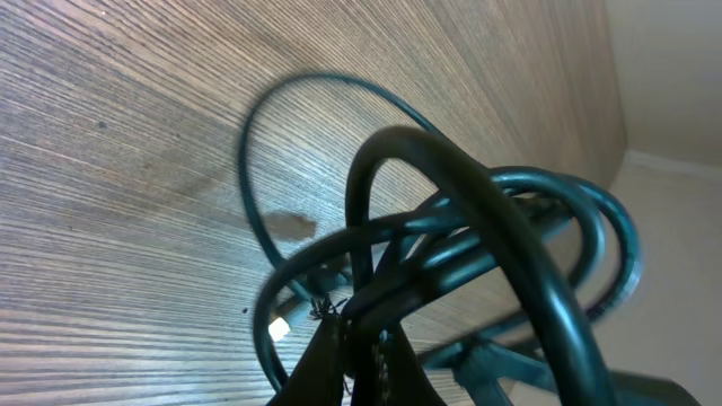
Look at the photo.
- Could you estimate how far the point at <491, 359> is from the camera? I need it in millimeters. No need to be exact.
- 120 mm
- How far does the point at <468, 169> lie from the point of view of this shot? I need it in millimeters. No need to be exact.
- 69 mm
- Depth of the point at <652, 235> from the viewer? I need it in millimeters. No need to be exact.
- 744 mm
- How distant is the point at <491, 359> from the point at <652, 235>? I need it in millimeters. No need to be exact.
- 836 mm
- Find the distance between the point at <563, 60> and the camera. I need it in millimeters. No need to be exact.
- 462 mm
